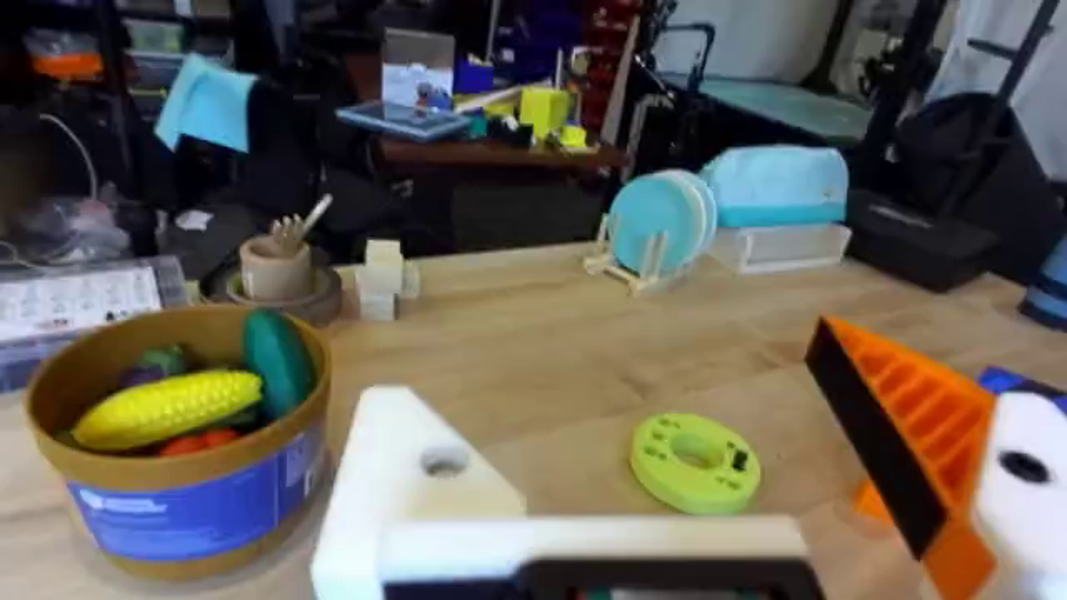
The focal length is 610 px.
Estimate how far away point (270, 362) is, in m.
0.344
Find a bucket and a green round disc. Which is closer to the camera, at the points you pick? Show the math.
Bucket: at (187, 514), depth ~ 27.8 cm
Green round disc: at (694, 460), depth ~ 44.3 cm
Comparison: 27.8 < 44.3
Closer: bucket
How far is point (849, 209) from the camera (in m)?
0.895
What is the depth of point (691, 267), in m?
0.746
